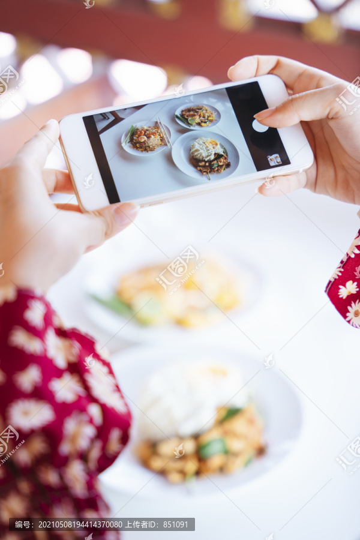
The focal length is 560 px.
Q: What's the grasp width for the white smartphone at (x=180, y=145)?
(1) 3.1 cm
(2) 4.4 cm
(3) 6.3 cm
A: 3
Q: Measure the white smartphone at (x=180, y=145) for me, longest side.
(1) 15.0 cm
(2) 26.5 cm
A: 1
